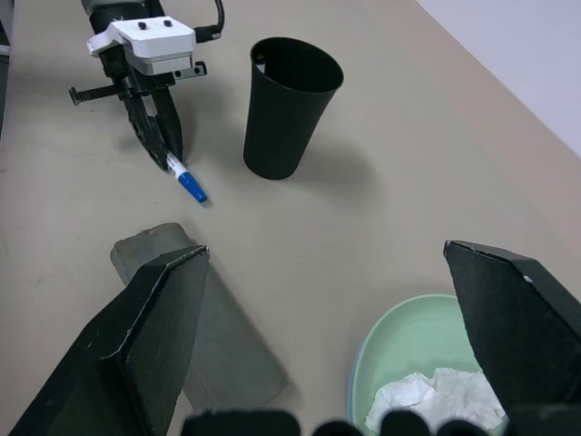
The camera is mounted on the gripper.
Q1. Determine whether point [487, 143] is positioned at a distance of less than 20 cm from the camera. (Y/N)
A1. N

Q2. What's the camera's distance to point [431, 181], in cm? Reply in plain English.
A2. The camera sees point [431, 181] at a depth of 43.0 cm.

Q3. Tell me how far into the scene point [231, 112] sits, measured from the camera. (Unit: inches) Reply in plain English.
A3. In camera coordinates, point [231, 112] has a depth of 15.8 in.

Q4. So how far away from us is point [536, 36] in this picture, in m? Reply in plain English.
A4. Point [536, 36] sits 0.599 m from the camera.

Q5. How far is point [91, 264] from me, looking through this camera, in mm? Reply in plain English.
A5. Point [91, 264] is at a depth of 268 mm.

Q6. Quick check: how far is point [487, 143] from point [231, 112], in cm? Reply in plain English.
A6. The distance separating point [487, 143] and point [231, 112] is roughly 37.7 cm.

